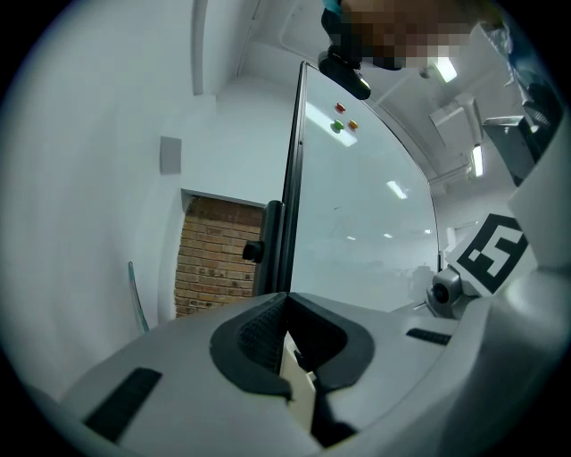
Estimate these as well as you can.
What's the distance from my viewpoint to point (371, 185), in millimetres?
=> 255 mm
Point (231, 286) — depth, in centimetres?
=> 84.4 cm
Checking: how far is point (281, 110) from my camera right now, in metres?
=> 1.095 m
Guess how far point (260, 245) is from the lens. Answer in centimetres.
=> 13.3 cm
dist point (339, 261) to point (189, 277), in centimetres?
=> 95.4 cm
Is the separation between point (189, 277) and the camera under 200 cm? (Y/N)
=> Y
